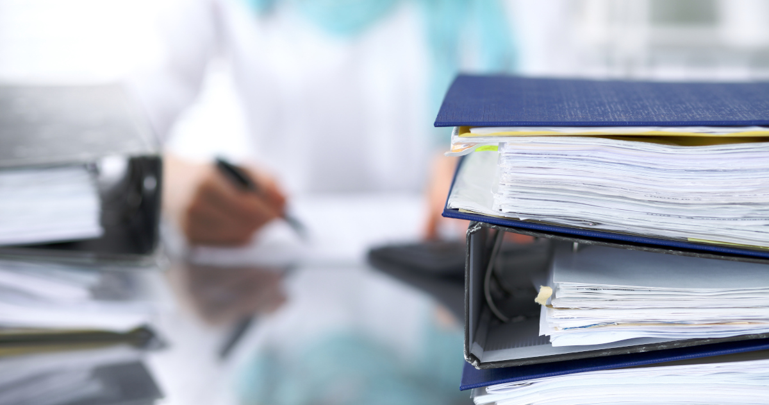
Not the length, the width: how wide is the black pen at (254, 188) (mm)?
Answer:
10 mm
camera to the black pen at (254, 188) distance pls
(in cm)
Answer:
78.9 cm
